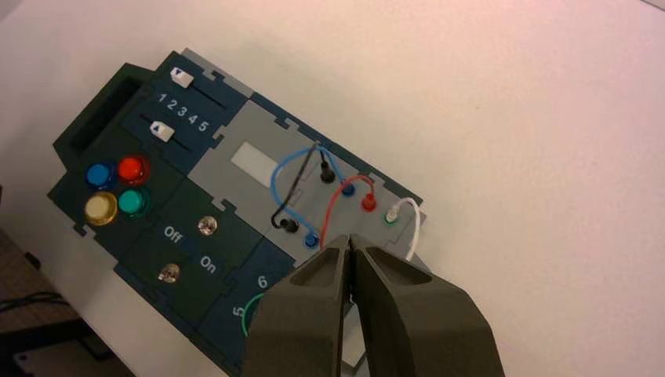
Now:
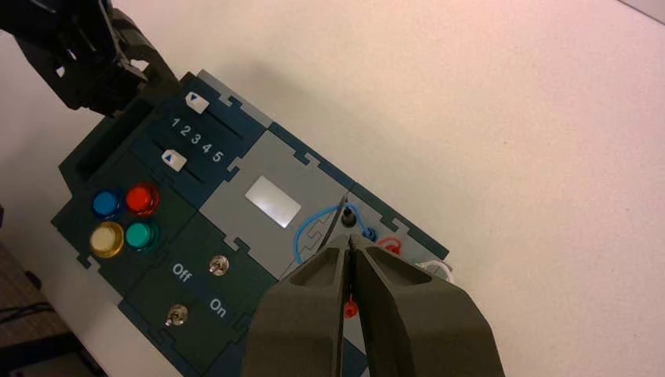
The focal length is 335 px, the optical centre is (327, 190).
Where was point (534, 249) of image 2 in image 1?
[509, 204]
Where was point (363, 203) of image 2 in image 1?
[340, 160]
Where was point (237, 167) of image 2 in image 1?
[222, 135]
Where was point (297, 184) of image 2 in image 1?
[279, 147]
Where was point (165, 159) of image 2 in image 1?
[154, 129]
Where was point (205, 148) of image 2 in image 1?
[191, 119]
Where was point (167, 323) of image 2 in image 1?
[160, 280]
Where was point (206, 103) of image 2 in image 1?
[190, 78]
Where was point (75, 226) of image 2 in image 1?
[70, 198]
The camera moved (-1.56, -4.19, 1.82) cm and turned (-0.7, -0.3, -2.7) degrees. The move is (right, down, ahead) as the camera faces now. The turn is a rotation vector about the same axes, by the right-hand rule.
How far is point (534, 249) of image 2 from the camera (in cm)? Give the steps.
In image 1: (509, 204)
Lens distortion: small
Corrected for the turn = (509, 204) rotated by (0.7, 0.3, 2.7) degrees = (510, 209)
Disparity in y = 209 - 249 = -40 px
Pixels from centre = 209 - 190 = 19 px
Depth = (focal length × move down - pixels from centre × move ahead) / disparity = (335 × (-4.19) - 19 × 1.82) / (-40) = (-1403.65 - 34.58) / (-40) = -1438.23 / (-40) = 36.0 cm
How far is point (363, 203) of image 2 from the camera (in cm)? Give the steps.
In image 1: (340, 160)
Lens distortion: small
Corrected for the turn = (340, 160) rotated by (0.7, 0.3, 2.7) degrees = (343, 157)
Disparity in y = 157 - 203 = -46 px
Pixels from centre = 157 - 190 = -33 px
Depth = (focal length × move down - pixels from centre × move ahead) / disparity = (335 × (-4.19) - (-33) × 1.82) / (-46) = (-1403.65 - (-60.06)) / (-46) = -1343.59 / (-46) = 29.2 cm
